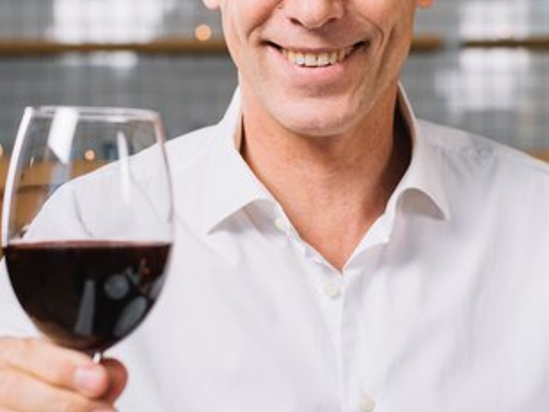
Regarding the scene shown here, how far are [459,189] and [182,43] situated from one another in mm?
3604

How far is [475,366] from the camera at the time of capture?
1.33 m

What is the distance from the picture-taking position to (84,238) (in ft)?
2.49

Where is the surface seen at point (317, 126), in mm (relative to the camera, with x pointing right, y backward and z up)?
(42, -1320, 78)

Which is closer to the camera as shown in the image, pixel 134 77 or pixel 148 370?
pixel 148 370

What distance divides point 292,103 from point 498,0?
3970 millimetres

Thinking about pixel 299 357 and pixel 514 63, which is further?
pixel 514 63

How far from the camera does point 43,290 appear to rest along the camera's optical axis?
755mm

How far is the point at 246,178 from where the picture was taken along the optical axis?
1345mm

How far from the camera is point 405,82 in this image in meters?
5.08

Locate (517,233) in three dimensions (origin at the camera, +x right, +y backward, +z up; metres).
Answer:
(0.26, -1.40, -0.03)

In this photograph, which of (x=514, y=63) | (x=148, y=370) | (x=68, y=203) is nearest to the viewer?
(x=68, y=203)

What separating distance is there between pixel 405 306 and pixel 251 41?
11.9 inches

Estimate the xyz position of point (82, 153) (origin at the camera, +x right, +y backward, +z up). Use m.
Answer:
(-0.11, -0.77, 0.03)

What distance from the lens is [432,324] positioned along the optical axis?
4.37 ft

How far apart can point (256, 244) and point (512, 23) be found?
13.0ft

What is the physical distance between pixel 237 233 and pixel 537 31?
3.99 metres

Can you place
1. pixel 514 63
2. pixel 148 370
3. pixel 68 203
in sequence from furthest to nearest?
pixel 514 63
pixel 148 370
pixel 68 203

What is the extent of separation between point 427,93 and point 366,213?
373 centimetres

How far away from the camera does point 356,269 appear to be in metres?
1.33

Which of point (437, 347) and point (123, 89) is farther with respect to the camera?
point (123, 89)

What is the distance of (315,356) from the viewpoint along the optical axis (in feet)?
4.29

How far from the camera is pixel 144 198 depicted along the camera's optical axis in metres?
0.76
